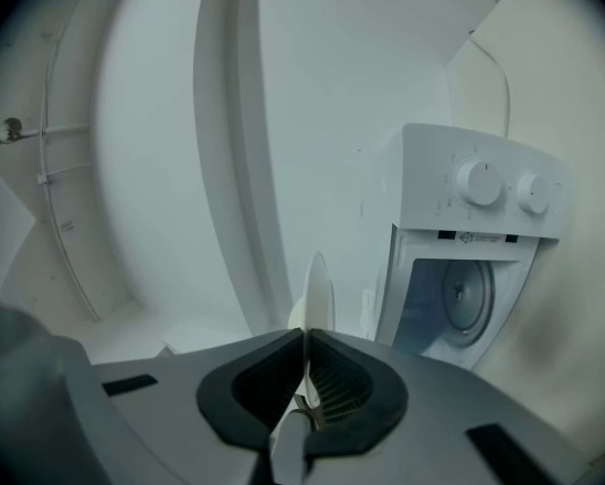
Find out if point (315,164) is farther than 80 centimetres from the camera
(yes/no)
no
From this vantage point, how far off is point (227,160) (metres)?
Depth: 0.545 metres.
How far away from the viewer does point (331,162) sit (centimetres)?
Estimated at 47.9 centimetres.
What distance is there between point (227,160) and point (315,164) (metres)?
approx 0.313 metres
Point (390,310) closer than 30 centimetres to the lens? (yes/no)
yes
